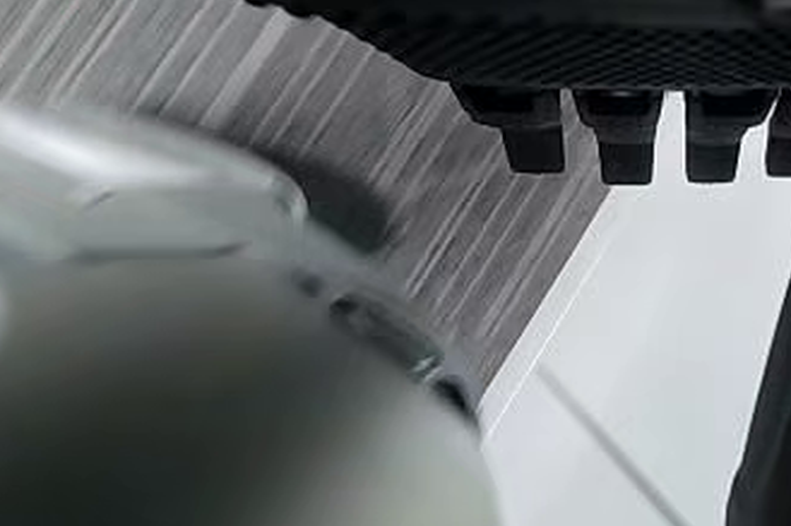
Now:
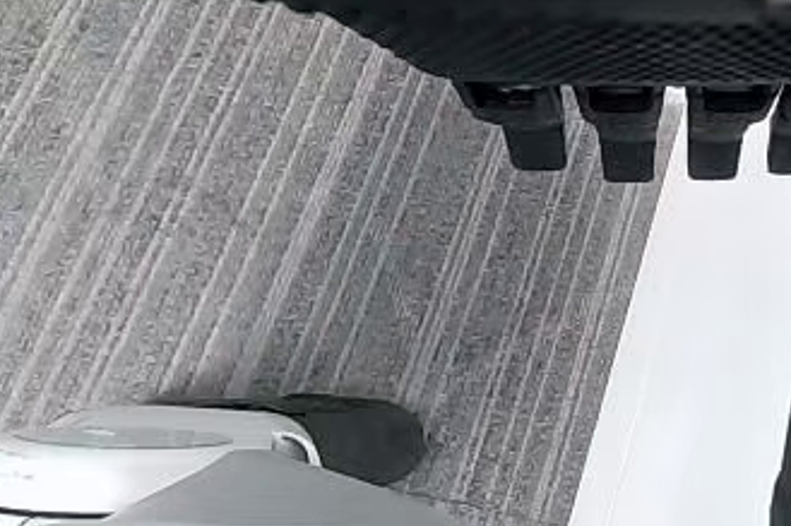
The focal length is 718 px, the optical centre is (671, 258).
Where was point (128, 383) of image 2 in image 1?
[102, 85]
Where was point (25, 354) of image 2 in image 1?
[6, 28]
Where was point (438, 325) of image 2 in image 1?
[425, 115]
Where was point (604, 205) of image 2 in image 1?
hidden
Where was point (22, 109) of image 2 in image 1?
out of view
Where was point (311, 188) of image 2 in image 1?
out of view
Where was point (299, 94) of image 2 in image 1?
out of view
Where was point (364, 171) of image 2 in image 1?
out of view
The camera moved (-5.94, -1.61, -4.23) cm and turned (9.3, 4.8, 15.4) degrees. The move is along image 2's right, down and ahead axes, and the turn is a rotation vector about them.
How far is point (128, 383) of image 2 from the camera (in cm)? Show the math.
Same point in image 1: (102, 85)
Lens distortion: small
Corrected for the turn = (102, 85) rotated by (-9.3, -4.8, -15.4) degrees = (-9, 369)
Parallax in x = -9 − 128 = -137 px
Pixels from centre = -9 − 671 = -680 px
Depth = (focal length × move right − pixels from centre × move ahead) ÷ parallax = (718 × (-5.94) − (-680) × (-4.23)) ÷ (-137) = (-4264.92 − 2876.4) ÷ (-137) = -7141.32 ÷ (-137) = 52.1 cm
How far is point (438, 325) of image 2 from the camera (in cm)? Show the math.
Same point in image 1: (425, 115)
Lens distortion: small
Corrected for the turn = (425, 115) rotated by (-9.3, -4.8, -15.4) degrees = (345, 309)
Parallax in x = 345 − 438 = -93 px
Pixels from centre = 345 − 671 = -326 px
Depth = (focal length × move right − pixels from centre × move ahead) ÷ parallax = (718 × (-5.94) − (-326) × (-4.23)) ÷ (-93) = (-4264.92 − 1378.98) ÷ (-93) = -5643.9 ÷ (-93) = 60.7 cm
